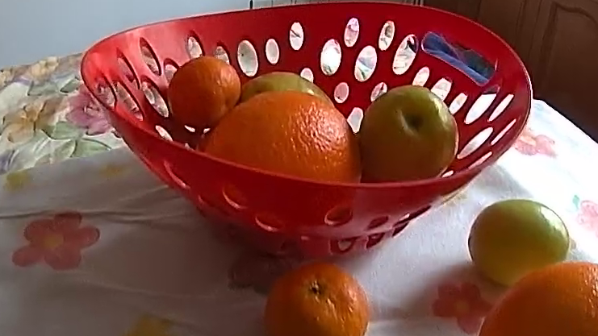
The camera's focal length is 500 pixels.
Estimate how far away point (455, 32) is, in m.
0.305
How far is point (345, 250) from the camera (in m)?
0.261
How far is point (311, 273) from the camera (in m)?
0.214
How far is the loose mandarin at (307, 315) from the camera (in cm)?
21.6
